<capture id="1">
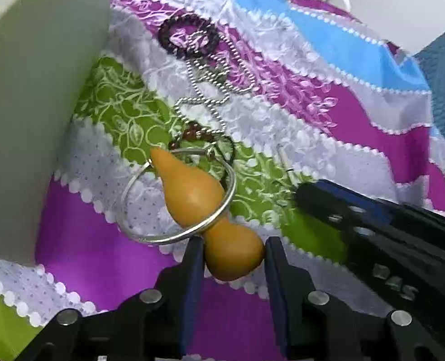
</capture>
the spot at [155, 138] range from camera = 17 centimetres
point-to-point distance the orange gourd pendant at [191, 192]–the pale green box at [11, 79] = 9 centimetres
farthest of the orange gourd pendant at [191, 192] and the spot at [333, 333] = the orange gourd pendant at [191, 192]
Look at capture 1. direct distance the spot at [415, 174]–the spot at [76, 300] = 30 centimetres
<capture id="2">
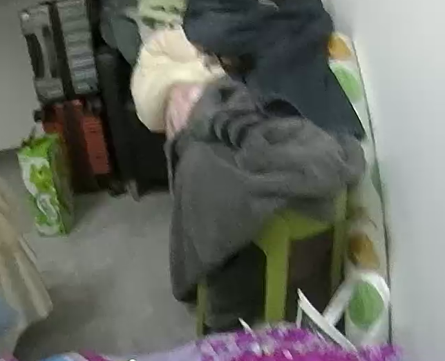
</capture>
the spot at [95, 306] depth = 116 centimetres
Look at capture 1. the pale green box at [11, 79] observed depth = 7 centimetres
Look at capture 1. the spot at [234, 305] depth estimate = 14 centimetres
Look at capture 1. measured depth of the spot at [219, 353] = 13 centimetres
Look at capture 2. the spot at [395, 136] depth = 81 centimetres
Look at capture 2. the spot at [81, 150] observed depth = 166 centimetres
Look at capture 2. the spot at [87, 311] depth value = 113 centimetres
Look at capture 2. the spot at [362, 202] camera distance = 87 centimetres
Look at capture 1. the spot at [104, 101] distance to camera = 16 centimetres
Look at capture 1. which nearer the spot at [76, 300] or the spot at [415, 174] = the spot at [76, 300]
